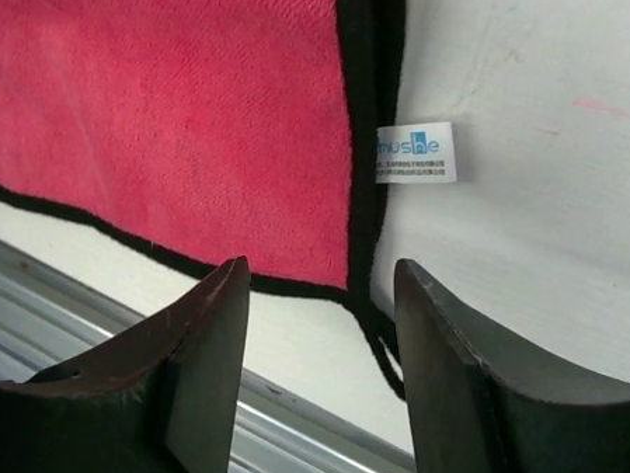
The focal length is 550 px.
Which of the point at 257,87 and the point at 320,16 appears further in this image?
the point at 257,87

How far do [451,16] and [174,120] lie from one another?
116mm

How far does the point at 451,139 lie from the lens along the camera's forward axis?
0.597 feet

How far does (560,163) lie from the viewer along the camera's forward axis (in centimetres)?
17.3

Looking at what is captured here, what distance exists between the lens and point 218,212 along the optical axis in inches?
9.01

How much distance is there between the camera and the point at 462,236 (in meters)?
0.20

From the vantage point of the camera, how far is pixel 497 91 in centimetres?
17.2

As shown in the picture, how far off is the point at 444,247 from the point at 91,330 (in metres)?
0.22

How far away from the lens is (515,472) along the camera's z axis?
2.29 inches

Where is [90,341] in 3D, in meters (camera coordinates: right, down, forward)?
(-0.132, 0.062, 0.330)

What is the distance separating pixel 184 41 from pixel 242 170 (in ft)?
0.17

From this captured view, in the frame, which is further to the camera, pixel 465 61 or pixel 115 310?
pixel 115 310

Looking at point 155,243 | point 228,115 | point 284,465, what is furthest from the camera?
point 284,465

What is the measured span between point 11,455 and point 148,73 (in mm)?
200

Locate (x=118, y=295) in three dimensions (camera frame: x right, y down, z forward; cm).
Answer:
(-10.6, 3.2, 30.3)

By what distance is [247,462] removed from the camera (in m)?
0.31

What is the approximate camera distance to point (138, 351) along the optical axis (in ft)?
0.28

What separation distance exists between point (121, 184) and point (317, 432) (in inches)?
5.94

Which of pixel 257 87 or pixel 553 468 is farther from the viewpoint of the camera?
pixel 257 87

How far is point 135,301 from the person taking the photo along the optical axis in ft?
0.98

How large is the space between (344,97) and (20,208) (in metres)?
0.21

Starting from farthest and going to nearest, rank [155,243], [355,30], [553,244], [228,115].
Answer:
[155,243]
[228,115]
[553,244]
[355,30]

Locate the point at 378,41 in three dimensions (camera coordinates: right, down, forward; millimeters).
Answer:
(20, -61, 168)
